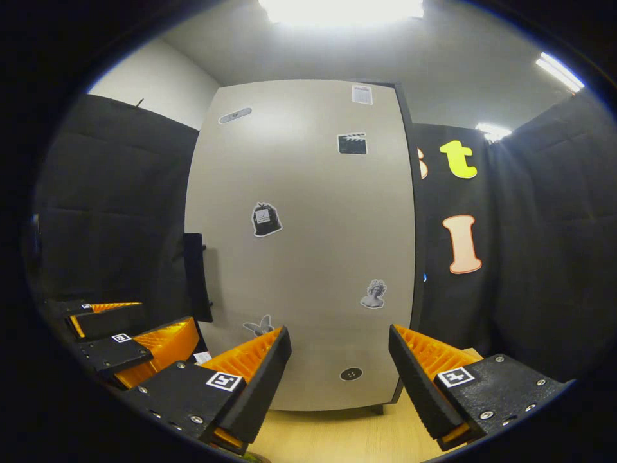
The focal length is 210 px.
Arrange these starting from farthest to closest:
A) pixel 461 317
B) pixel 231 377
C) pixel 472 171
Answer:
pixel 472 171, pixel 461 317, pixel 231 377

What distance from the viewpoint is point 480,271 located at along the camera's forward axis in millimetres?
635

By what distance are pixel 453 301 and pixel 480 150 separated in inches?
38.80

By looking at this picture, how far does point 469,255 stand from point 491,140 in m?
0.88

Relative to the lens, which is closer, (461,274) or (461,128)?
(461,274)

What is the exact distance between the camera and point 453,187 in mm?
792

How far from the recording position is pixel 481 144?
78.7cm

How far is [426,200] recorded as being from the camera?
32.01 inches

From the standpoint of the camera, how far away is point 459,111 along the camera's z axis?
2.848ft

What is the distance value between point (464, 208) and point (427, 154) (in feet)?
1.31

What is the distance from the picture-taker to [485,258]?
0.64 m

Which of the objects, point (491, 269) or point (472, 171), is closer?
point (491, 269)

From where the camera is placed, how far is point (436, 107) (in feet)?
3.04

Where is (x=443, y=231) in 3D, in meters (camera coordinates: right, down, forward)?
(0.577, -0.005, 0.743)

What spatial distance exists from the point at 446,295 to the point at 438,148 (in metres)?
0.88

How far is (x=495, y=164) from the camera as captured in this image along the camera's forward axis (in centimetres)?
70.6

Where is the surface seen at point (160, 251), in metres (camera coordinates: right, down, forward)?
(-0.659, 0.091, 0.726)
